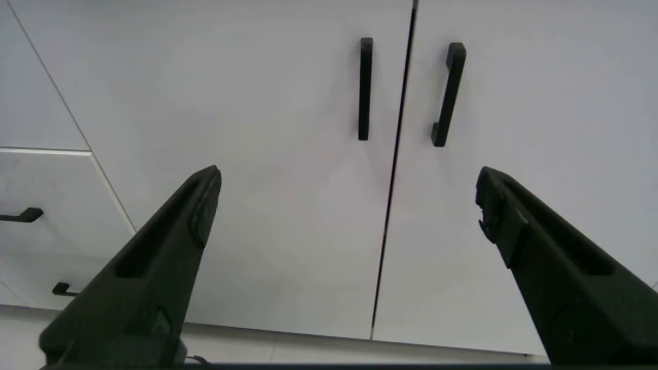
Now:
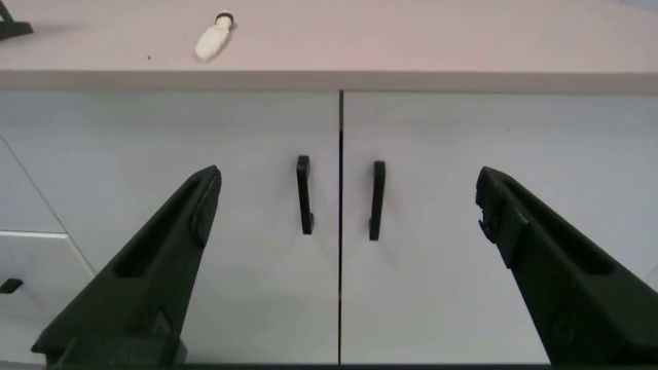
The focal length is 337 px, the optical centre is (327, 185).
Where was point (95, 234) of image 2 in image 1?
[123, 148]
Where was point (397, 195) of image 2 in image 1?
[467, 92]
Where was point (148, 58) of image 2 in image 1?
out of view
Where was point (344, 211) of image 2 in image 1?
[405, 114]
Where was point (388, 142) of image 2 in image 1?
[468, 15]
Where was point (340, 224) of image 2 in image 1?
[398, 131]
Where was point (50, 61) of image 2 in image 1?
out of view
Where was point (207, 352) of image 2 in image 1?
[233, 300]
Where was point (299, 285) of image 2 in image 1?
[342, 214]
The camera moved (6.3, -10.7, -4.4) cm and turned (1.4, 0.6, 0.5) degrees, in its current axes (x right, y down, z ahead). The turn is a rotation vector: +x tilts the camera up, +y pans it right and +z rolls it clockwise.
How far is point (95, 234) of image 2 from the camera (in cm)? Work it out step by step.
In image 1: (123, 148)
Lens distortion: small
Without the rotation = (123, 148) rotated by (-1.4, -0.6, -0.5) degrees = (118, 158)
Disparity in y = 158 − 234 = -76 px
Pixels from centre = 158 − 185 = -27 px
Depth = (focal length × move down − pixels from centre × move ahead) / disparity = (337 × (-10.7) − (-27) × (-4.4)) / (-76) = (-3605.9 − 118.8) / (-76) = -3724.7 / (-76) = 49.0 cm
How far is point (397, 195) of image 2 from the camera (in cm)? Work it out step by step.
In image 1: (467, 92)
Lens distortion: small
Without the rotation = (467, 92) rotated by (-1.4, -0.6, -0.5) degrees = (461, 100)
Disparity in y = 100 − 195 = -95 px
Pixels from centre = 100 − 185 = -85 px
Depth = (focal length × move down − pixels from centre × move ahead) / disparity = (337 × (-10.7) − (-85) × (-4.4)) / (-95) = (-3605.9 − 374) / (-95) = -3979.9 / (-95) = 41.9 cm
